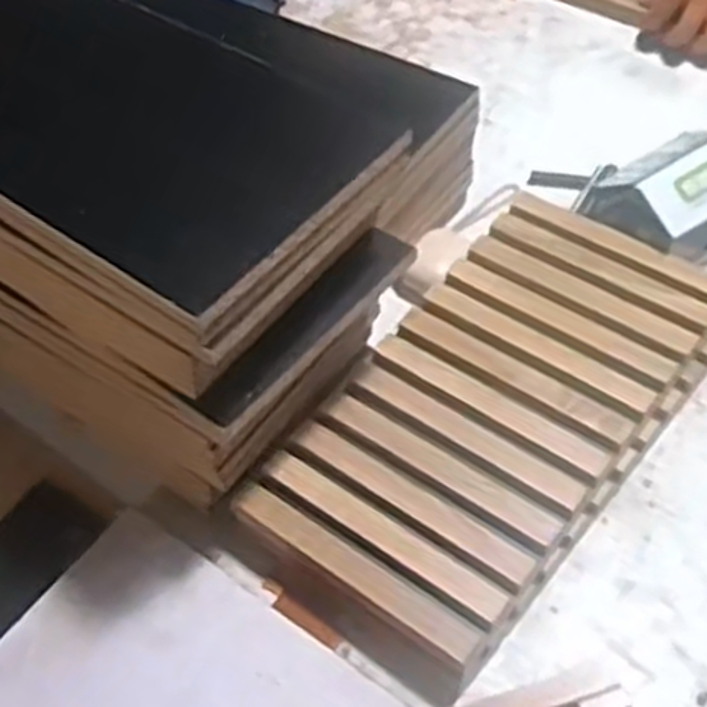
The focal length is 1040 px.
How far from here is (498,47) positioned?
104.6cm

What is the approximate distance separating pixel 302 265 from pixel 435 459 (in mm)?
196

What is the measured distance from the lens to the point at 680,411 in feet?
2.516

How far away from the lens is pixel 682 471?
0.736 m

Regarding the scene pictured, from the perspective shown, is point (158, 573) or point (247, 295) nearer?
point (247, 295)

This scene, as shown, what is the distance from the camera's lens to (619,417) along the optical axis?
724 mm

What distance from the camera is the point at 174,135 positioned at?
87.3 cm

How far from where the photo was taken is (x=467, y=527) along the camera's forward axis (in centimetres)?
67.9

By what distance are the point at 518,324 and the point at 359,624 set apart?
254 millimetres

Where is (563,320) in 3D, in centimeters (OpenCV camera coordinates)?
(15.7, -2.5, 78.7)

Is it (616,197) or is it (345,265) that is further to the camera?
(616,197)

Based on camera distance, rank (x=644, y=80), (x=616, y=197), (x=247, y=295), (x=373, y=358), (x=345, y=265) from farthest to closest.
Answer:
(x=644, y=80)
(x=616, y=197)
(x=373, y=358)
(x=345, y=265)
(x=247, y=295)

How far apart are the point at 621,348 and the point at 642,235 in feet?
0.383

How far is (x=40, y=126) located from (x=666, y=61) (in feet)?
1.956

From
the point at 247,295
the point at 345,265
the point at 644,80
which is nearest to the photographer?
the point at 247,295

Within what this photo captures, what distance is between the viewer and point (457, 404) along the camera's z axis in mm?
740

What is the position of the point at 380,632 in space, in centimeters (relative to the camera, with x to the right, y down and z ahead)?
(1.7, 17.6, 66.9)

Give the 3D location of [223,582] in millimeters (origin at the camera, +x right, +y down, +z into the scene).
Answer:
(-87, 152, 695)

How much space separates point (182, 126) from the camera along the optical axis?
34.42 inches

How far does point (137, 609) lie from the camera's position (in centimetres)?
68.3

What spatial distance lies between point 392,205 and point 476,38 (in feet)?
1.144

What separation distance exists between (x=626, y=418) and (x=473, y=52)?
0.476 m

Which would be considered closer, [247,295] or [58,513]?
[247,295]
